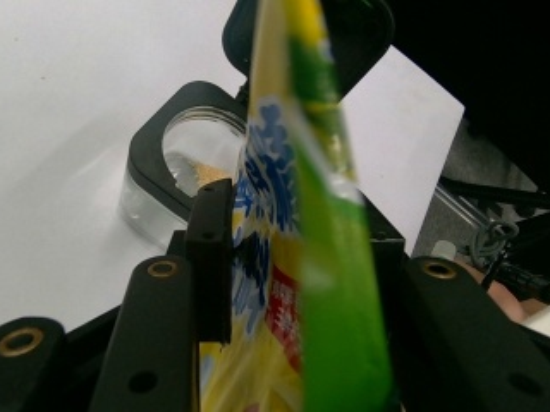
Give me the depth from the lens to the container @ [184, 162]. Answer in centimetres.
That's 27.2 cm.
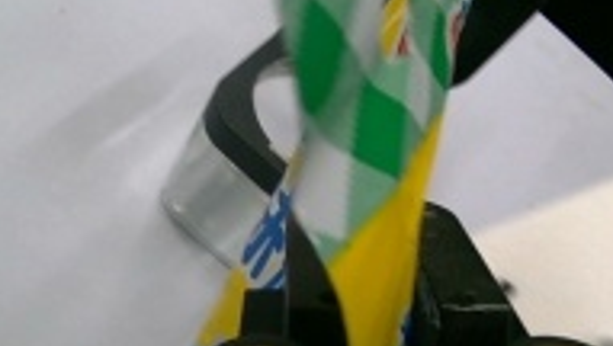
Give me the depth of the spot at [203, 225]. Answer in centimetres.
That's 31.4 cm.
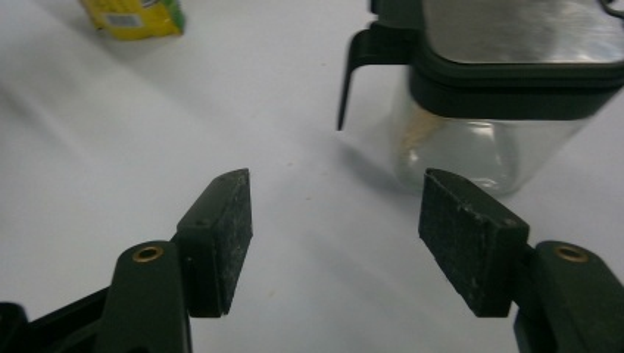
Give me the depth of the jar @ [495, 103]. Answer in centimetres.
That's 11.1 cm.
